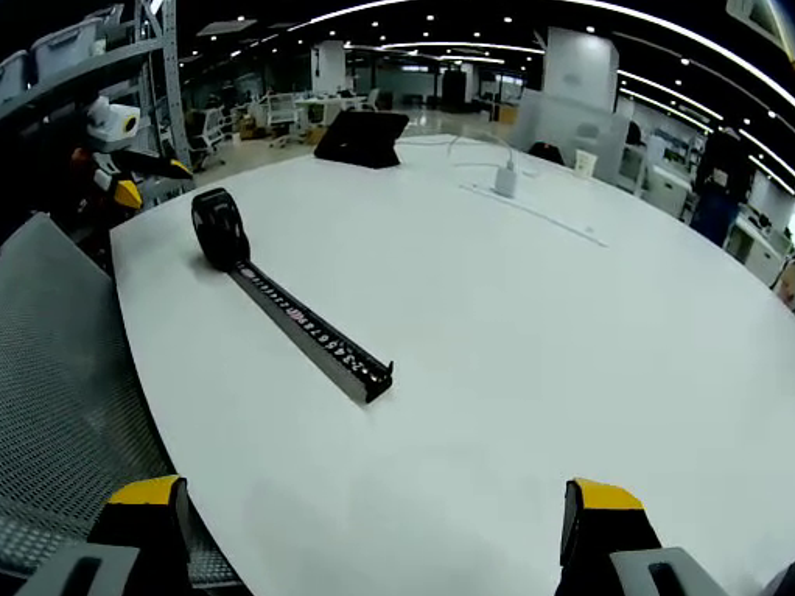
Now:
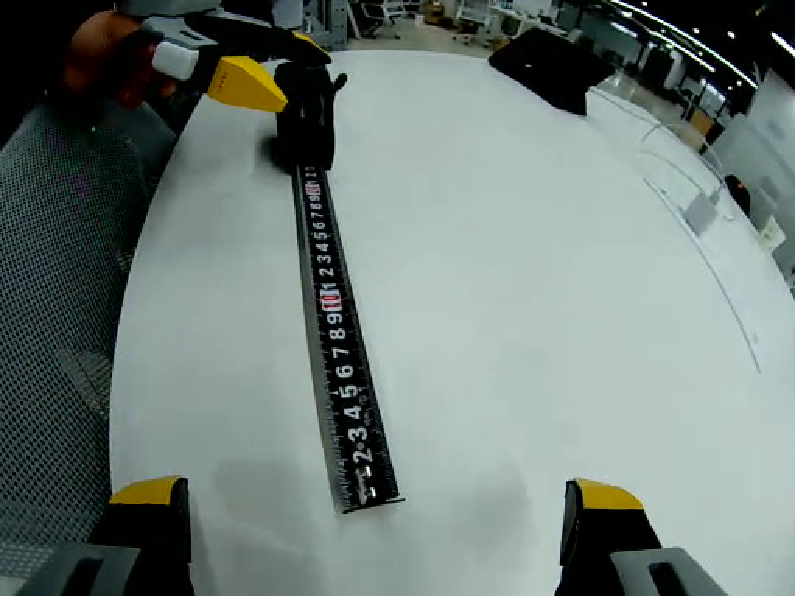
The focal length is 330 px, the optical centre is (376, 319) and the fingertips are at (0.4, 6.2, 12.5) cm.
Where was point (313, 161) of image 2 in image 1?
[239, 258]
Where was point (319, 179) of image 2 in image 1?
[250, 267]
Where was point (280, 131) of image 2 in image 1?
[204, 245]
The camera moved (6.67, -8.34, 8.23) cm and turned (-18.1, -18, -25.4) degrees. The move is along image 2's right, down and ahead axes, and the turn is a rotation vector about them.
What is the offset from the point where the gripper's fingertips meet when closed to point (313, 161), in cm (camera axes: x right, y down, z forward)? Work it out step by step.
In image 1: (239, 258)
Lens distortion: significant, but it mostly cancels in the depth
Corrected for the turn = (239, 258) rotated by (18.1, 18, 25.4) degrees = (402, 114)
Disparity in x = 402 - 313 = 89 px
Pixels from centre = 402 - 376 = 26 px
Depth = (focal length · move right - pixels from centre · move ahead) / disparity = (330 · 6.67 - 26 · 8.23) / 89 = (2201.1 - 213.98) / 89 = 1987.12 / 89 = 22.3 cm
Right of the camera ≈ -4.8 cm
Down from the camera ≈ -11.8 cm
Offset = (right, down, depth) - fingertips = (-4.8, -11.8, 22.3) - (0.4, 6.2, 12.5) = (-5.2, -18.0, 9.8) cm
Between the fingers? no
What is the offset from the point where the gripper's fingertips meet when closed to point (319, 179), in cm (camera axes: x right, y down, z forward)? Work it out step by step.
In image 1: (250, 267)
Lens distortion: small
Corrected for the turn = (250, 267) rotated by (18.1, 18, 25.4) degrees = (409, 128)
Disparity in x = 409 - 319 = 90 px
Pixels from centre = 409 - 376 = 33 px
Depth = (focal length · move right - pixels from centre · move ahead) / disparity = (330 · 6.67 - 33 · 8.23) / 90 = (2201.1 - 271.59) / 90 = 1929.51 / 90 = 21.4 cm
Right of the camera ≈ -4.0 cm
Down from the camera ≈ -9.8 cm
Offset = (right, down, depth) - fingertips = (-4.0, -9.8, 21.4) - (0.4, 6.2, 12.5) = (-4.4, -16.0, 8.9) cm
Between the fingers? no
